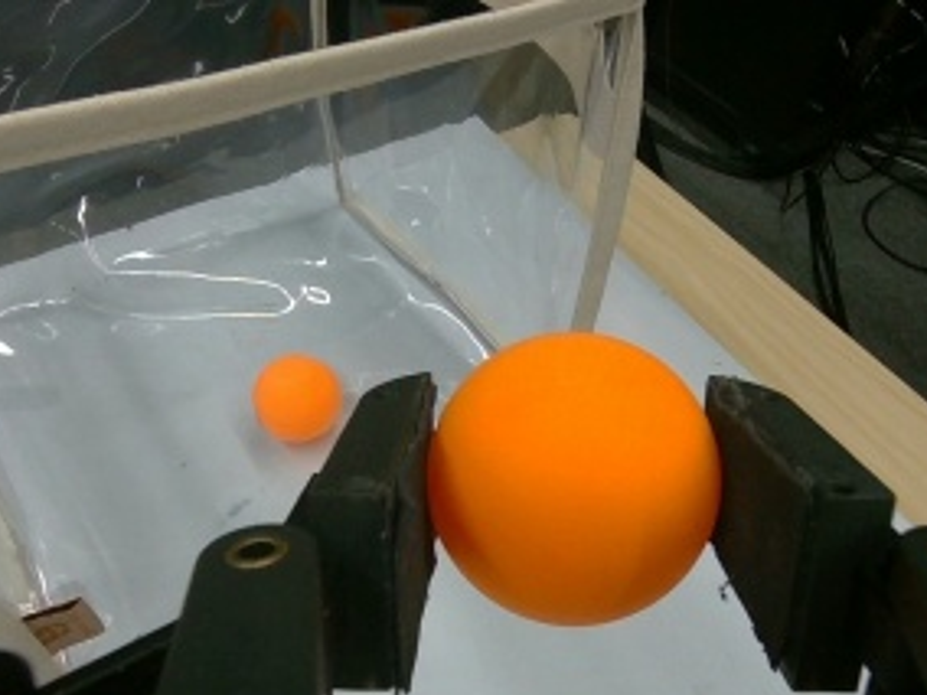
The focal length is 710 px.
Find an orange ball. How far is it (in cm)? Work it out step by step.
Pixel: (298, 396)
Endpoints: (278, 359), (316, 435)
Apparent span = √((316 − 278)² + (435 − 359)²) = 85 px
Physical span ≈ 3.8 cm
Distance from the camera = focal length × physical span / apparent span = 710 × 3.8 / 85 = 31.7 cm
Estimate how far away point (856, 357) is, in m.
0.439
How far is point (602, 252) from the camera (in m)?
0.276
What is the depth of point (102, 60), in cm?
28.4
